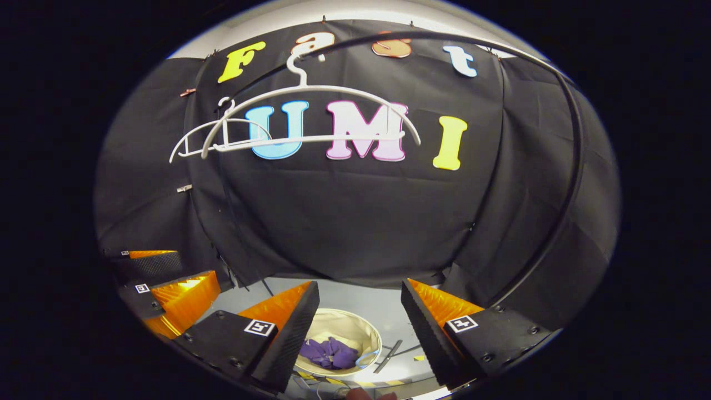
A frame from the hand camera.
Camera distance of the spot at (243, 291)? Roughly is fine. Say it as you would aloud.
one hundred one centimetres

Report the depth value at the spot at (410, 150). Roughly is fine. Say it as you would aloud.
seventy-seven centimetres

In this image, is the spot at (352, 240) over 77 centimetres away from the camera? (yes/no)
yes

How far into the scene is the spot at (258, 175), counting from the camera? Roughly is fine. Say it as you would aloud.
eighty-one centimetres

For my depth test, please say which of the spot at (399, 144) and the spot at (386, 254) is the farther object.
the spot at (386, 254)

Can you tell how far the spot at (390, 329) is from the camera? Roughly is fine. Say it as you would aloud.
seventy-five centimetres

